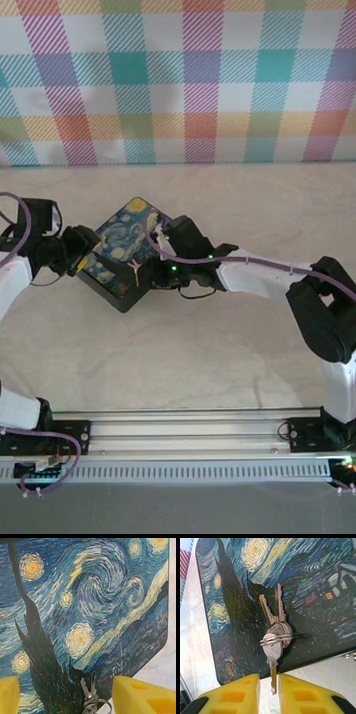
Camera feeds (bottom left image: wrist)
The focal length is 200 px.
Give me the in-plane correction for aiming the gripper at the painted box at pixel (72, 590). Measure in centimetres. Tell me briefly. The move is 0.6 centimeters to the right and 1.9 centimeters up.
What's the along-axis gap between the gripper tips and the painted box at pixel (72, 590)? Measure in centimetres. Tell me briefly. Roughly 7.7 centimeters.
